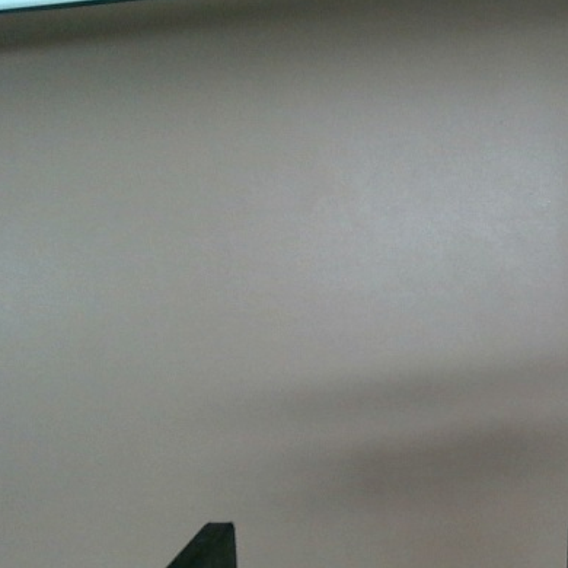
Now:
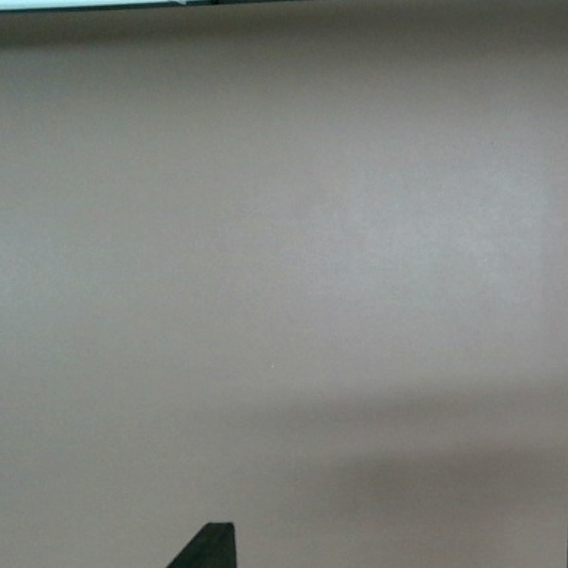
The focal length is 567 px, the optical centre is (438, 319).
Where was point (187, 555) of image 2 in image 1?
on the gripper
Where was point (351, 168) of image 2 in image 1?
[356, 156]
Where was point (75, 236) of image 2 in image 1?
[75, 244]
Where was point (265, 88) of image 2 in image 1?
[262, 78]
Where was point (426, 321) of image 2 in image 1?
[442, 311]
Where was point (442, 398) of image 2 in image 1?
[463, 390]
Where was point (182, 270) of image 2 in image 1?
[188, 273]
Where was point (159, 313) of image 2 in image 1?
[167, 319]
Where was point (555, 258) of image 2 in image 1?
out of view
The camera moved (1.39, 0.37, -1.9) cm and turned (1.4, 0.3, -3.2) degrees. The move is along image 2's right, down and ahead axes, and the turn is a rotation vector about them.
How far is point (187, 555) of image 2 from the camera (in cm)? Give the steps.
Match in image 1: it moves with the camera, so can't triangulate
Depth ≈ 13.1 cm
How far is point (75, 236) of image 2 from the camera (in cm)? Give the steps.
Match in image 1: (75, 244)
Lens distortion: small
Corrected for the turn = (75, 244) rotated by (-1.4, -0.3, 3.2) degrees = (76, 238)
Parallax in y = 238 − 236 = 2 px, too small to triangulate
Depth ≈ 56.3 cm
